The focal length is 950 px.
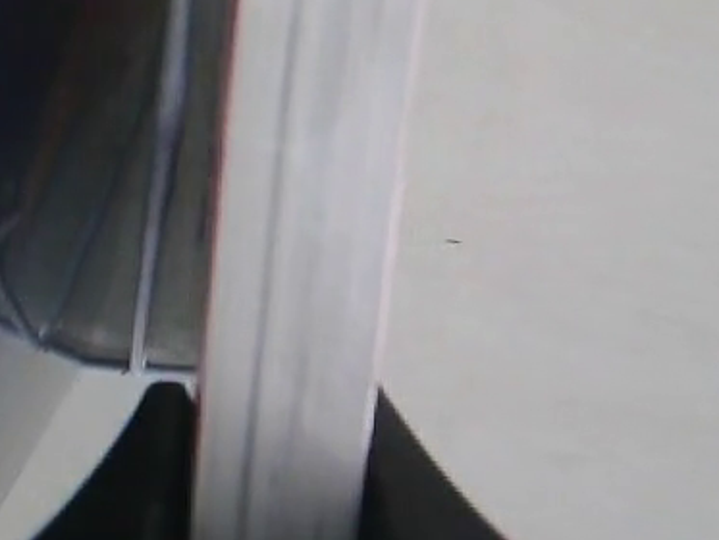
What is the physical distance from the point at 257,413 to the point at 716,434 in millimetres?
292

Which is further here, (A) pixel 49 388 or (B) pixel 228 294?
(A) pixel 49 388

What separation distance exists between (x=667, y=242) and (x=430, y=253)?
7.9cm

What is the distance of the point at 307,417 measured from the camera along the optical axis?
0.287 ft

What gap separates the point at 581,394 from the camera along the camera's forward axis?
33.4 cm

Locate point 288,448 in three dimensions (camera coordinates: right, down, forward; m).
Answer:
(-0.007, 0.016, 0.088)

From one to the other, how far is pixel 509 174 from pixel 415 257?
0.041 m

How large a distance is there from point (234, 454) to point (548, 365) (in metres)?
0.255

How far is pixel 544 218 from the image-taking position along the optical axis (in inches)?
12.54

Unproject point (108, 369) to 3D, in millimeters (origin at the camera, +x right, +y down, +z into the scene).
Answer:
(-82, 32, 307)

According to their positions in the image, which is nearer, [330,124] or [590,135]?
[330,124]

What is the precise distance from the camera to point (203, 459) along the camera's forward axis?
87 millimetres

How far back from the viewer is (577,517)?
0.344m

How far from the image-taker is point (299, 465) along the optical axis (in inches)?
3.47

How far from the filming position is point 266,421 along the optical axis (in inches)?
3.43

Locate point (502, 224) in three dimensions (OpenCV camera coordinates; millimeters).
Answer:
(46, -15, 317)

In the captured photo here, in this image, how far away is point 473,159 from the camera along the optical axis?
311mm

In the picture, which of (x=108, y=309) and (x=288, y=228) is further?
(x=108, y=309)

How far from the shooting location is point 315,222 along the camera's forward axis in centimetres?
8.5

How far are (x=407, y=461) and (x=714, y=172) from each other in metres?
0.263
